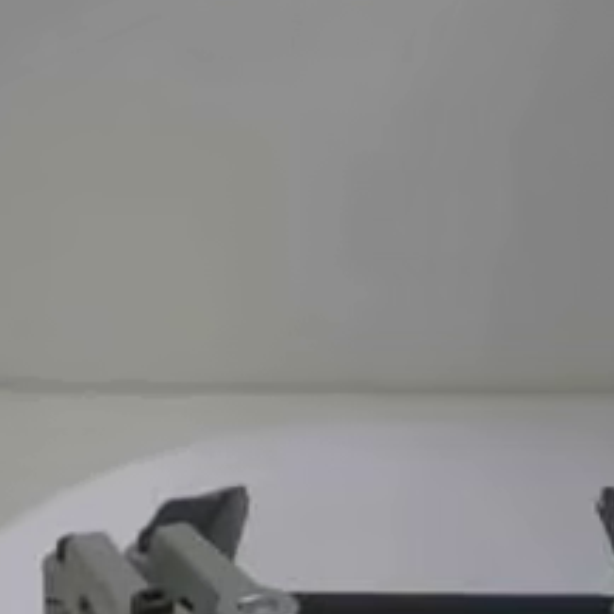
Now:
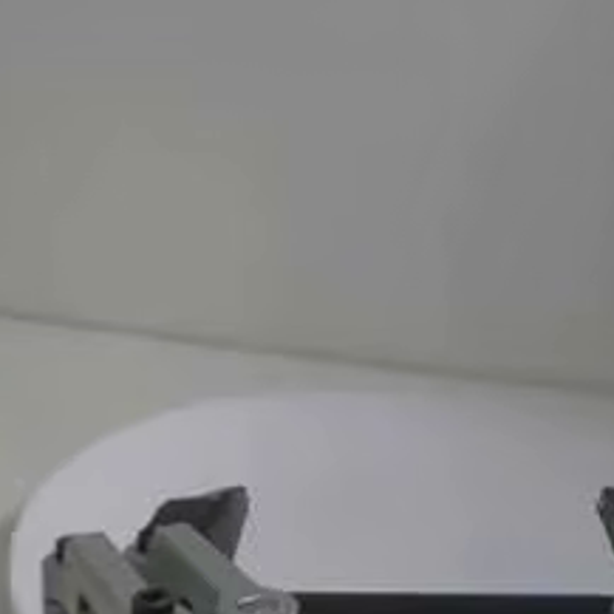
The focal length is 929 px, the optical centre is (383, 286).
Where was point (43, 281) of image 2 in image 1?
[18, 346]
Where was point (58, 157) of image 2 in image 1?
[14, 220]
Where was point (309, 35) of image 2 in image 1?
[247, 62]
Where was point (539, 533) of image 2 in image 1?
[517, 553]
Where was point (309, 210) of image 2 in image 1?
[273, 241]
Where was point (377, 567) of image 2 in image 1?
hidden
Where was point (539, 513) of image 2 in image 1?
[519, 531]
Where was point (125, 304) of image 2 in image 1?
[102, 359]
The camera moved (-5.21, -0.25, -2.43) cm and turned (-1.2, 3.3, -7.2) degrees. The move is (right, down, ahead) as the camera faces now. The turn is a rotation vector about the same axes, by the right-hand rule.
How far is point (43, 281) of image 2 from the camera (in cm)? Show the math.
Match in image 1: (18, 346)
Lens distortion: small
With the camera's turn undone = (18, 346) rotated by (1.2, -3.3, 7.2) degrees = (-48, 277)
Parallax in x = -48 - 43 = -91 px
Pixels from centre = -48 - 383 = -431 px
Depth = (focal length * move right - pixels from centre * move ahead) / parallax = (929 * (-5.21) - (-431) * (-2.43)) / (-91) = (-4840.09 - 1047.33) / (-91) = -5887.42 / (-91) = 64.7 cm
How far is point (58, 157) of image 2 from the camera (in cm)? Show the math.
Match in image 1: (14, 220)
Lens distortion: small
With the camera's turn undone = (14, 220) rotated by (1.2, -3.3, 7.2) degrees = (-37, 148)
Parallax in x = -37 - 58 = -95 px
Pixels from centre = -37 - 383 = -420 px
Depth = (focal length * move right - pixels from centre * move ahead) / parallax = (929 * (-5.21) - (-420) * (-2.43)) / (-95) = (-4840.09 - 1020.6) / (-95) = -5860.69 / (-95) = 61.7 cm
